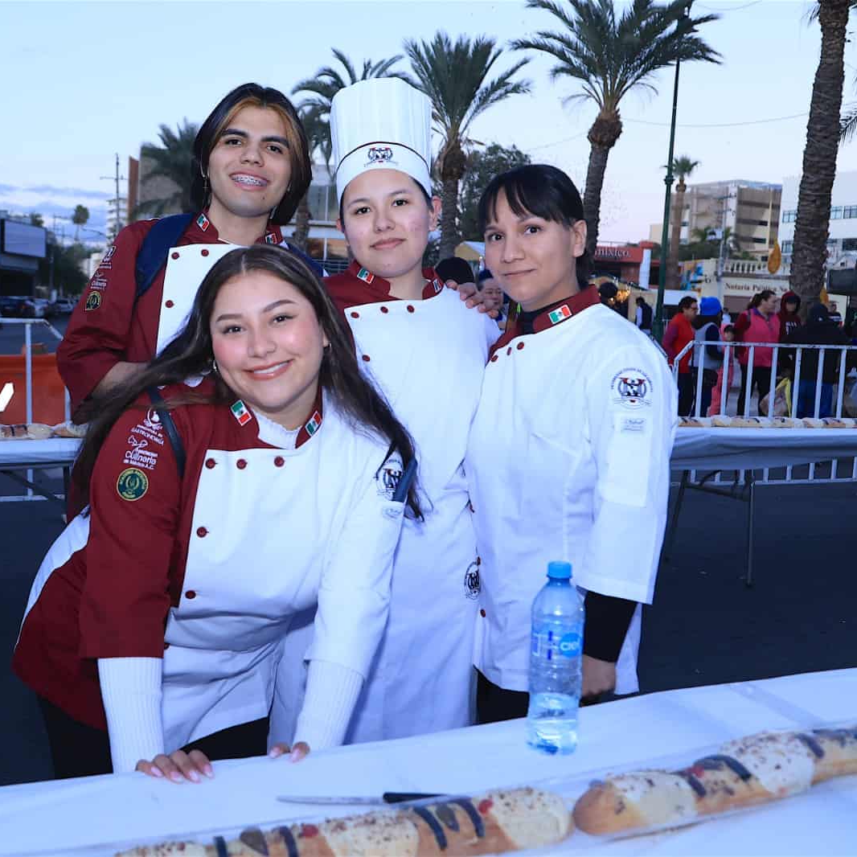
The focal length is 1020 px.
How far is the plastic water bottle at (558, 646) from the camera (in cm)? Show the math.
Edge pixels: (559, 560), (552, 755)
True size ≈ 34.5 cm
Size in the image = √((559 - 552)² + (755 - 560)²) = 195 px
Depth = focal length · true size / size in the image = 1020 · 34.5 / 195 = 180.5 cm
